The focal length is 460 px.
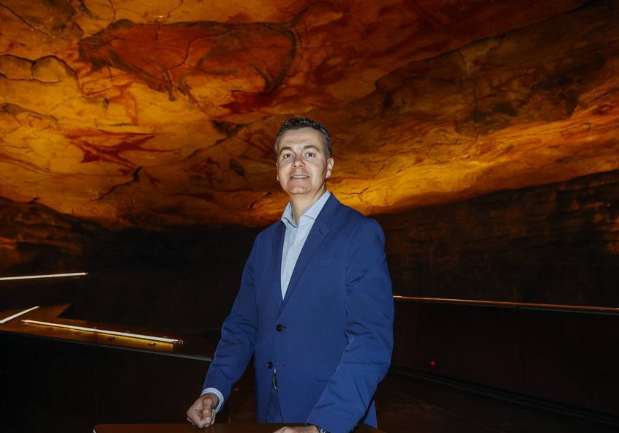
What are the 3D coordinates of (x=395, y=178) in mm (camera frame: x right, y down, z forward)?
(1242, -551, 6736)

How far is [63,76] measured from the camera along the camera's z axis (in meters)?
3.96

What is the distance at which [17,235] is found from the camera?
6.71 metres

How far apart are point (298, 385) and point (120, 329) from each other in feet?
8.31

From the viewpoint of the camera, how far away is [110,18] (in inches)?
134

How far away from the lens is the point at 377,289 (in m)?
1.35

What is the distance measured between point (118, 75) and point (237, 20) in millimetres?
1266

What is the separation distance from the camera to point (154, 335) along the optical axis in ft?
10.4

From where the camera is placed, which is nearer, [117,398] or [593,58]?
[117,398]

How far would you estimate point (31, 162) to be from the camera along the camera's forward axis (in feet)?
17.8

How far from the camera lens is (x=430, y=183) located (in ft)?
22.8

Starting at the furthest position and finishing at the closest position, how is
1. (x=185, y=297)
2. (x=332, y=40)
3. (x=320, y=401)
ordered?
1. (x=185, y=297)
2. (x=332, y=40)
3. (x=320, y=401)

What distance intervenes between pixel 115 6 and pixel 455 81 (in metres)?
3.05

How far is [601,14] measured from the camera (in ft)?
11.9

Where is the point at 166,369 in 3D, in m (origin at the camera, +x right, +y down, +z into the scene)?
(-0.89, 0.95, 2.77)

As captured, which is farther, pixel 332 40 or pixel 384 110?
pixel 384 110

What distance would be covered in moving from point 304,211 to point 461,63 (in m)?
3.35

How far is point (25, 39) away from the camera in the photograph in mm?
3517

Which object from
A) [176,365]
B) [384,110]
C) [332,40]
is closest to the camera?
[176,365]

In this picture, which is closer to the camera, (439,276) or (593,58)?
(593,58)

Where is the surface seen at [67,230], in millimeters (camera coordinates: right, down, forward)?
(-4022, 229, 7446)

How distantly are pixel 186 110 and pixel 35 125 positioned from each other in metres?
1.59

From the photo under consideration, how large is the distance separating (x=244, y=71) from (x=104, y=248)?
552 centimetres
